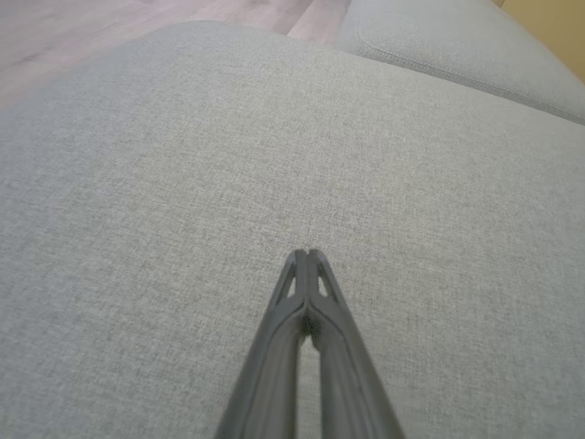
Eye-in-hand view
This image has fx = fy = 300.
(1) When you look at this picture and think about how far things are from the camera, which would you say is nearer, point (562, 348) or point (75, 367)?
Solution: Point (75, 367).
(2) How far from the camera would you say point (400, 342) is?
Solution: 13.4 cm.
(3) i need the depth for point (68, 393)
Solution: 11.0 cm.
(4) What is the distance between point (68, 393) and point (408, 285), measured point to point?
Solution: 15.4 cm.
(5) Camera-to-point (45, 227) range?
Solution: 14.9 cm.
